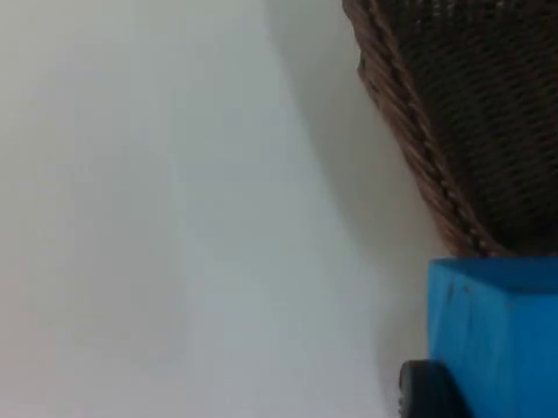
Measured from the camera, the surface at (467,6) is 40.0 cm away.
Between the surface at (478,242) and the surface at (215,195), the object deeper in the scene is the surface at (215,195).
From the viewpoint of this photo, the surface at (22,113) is 36.3 cm away.
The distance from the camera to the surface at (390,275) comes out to 36.5 cm.
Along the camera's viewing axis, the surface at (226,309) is 34.5 cm out.
